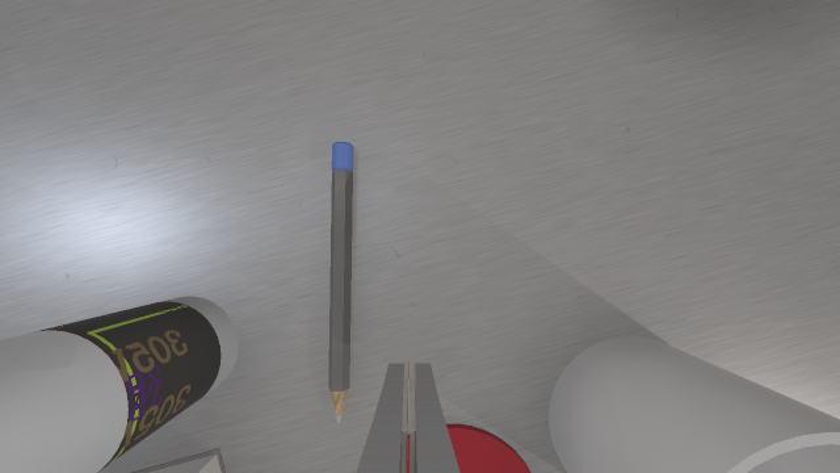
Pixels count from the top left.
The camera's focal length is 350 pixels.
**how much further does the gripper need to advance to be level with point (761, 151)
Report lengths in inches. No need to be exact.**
2

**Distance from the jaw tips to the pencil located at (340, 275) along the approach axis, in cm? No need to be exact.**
3

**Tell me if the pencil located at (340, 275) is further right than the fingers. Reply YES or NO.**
NO

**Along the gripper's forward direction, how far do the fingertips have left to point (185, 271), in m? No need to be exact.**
0.05

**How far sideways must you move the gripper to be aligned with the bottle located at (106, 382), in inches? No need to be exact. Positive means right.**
-4

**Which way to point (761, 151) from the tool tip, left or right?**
right

